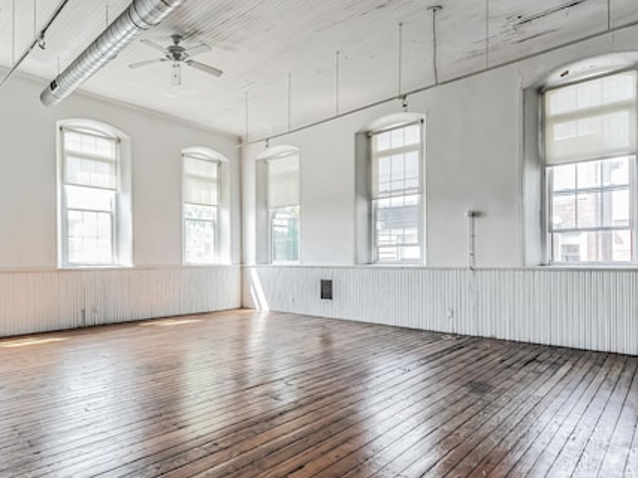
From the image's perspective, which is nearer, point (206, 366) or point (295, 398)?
point (295, 398)

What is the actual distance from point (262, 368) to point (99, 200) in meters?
4.75

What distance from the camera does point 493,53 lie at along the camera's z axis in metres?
6.12

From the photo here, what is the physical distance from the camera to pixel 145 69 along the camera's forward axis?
599 cm

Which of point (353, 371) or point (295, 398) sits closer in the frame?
point (295, 398)

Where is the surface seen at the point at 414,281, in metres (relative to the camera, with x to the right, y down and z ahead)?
(1.49, 0.71, 6.99)

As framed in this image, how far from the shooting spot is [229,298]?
9.10 metres

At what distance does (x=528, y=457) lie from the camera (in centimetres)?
246

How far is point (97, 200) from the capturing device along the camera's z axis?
699cm

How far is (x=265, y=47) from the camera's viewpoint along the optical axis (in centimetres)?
560

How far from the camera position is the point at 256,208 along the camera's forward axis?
9.22 meters

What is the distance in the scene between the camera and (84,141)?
6.82 meters

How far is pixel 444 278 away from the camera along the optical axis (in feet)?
22.0

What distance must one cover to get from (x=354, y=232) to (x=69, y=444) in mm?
5958

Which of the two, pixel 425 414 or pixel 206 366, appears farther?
pixel 206 366

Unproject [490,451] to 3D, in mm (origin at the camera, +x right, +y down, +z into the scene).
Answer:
(979, 1243, 2501)

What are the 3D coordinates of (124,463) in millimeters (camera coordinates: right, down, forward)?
(-1078, 1246, 2129)

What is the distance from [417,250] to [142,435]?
562cm

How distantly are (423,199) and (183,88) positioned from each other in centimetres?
430

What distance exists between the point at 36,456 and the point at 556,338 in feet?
19.2

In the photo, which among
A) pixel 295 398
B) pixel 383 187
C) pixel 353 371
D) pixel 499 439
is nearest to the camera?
pixel 499 439

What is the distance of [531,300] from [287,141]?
527cm

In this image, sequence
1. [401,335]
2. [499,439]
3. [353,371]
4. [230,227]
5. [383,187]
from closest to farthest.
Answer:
[499,439] < [353,371] < [401,335] < [383,187] < [230,227]
